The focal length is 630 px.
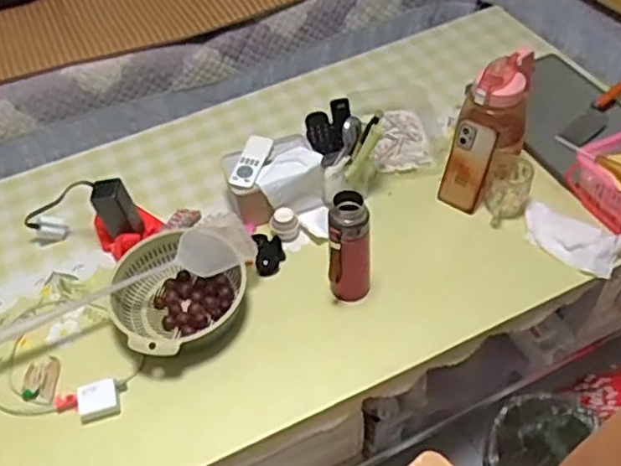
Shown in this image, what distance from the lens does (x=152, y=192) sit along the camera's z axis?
4.248ft

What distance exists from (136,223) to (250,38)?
0.914 metres

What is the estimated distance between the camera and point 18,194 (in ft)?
4.254

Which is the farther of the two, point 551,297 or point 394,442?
point 394,442

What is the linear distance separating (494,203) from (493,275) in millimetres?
133

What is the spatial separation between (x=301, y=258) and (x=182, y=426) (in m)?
0.357

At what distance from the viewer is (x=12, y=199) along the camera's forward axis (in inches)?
50.67

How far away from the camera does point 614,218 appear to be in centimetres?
114.8

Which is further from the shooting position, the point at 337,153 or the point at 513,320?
the point at 337,153

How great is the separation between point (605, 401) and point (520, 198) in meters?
0.598

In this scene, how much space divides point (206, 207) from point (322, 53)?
92.6 cm

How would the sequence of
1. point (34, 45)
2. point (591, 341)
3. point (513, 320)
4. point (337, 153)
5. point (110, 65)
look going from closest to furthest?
point (513, 320), point (337, 153), point (591, 341), point (110, 65), point (34, 45)

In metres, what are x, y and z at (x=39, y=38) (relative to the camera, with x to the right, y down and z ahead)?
(-0.874, -0.629, 2.017)

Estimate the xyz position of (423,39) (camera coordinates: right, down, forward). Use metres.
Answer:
(0.283, -0.485, 1.594)

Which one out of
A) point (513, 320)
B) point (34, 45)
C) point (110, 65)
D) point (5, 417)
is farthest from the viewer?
point (34, 45)

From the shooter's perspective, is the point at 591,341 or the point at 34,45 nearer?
the point at 591,341

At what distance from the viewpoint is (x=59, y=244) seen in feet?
3.976

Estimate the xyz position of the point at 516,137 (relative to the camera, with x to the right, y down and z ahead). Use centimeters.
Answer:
(38.7, -18.0, 119.8)

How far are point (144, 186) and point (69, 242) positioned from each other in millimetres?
191

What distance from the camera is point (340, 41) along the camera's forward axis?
6.478 feet

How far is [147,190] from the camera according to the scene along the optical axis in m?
1.296

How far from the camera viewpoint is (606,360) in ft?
4.786

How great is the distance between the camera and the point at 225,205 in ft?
3.983
